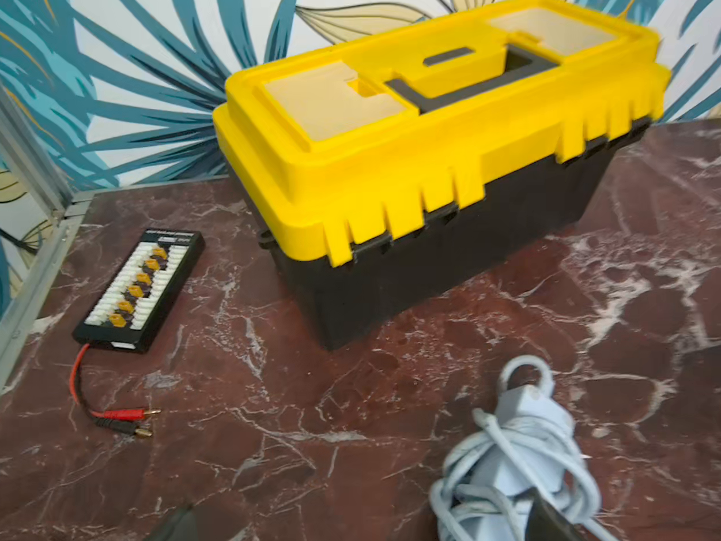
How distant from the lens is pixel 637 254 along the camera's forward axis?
41.7 cm

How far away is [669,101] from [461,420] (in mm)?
613

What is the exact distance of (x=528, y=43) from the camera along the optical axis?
32.8 cm

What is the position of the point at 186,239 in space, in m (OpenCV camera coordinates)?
(-0.192, -0.031, 0.432)

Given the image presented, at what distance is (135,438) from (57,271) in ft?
0.793

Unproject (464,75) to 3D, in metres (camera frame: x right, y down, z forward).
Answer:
(0.081, -0.140, 0.310)

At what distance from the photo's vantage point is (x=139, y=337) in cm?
34.6

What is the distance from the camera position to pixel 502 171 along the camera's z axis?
284mm

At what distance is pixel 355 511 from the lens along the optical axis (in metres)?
0.263

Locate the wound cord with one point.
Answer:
(516, 466)

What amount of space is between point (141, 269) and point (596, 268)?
47.5cm

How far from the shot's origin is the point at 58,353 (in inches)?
14.14

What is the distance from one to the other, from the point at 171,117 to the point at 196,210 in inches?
4.94

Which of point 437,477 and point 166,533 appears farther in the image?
point 437,477

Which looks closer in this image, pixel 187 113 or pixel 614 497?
pixel 614 497

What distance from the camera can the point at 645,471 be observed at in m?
0.274

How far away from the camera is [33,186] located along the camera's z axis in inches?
20.57

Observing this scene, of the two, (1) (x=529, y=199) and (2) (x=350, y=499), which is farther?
(1) (x=529, y=199)
